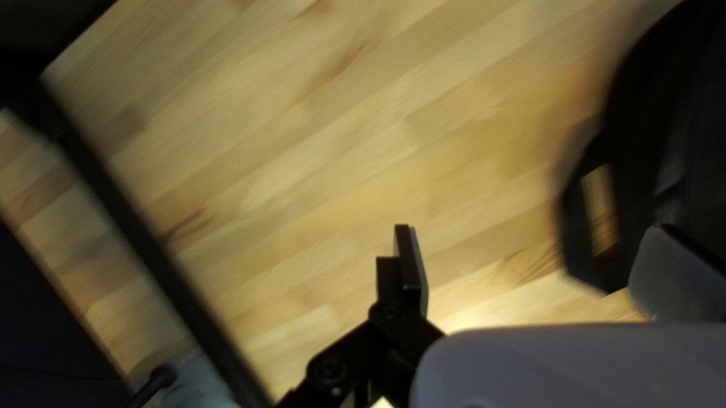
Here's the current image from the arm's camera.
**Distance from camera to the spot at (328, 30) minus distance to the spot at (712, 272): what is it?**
approx. 19.6 centimetres

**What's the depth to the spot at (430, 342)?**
approx. 9.5 centimetres

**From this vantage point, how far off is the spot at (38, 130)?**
approx. 35.8 centimetres

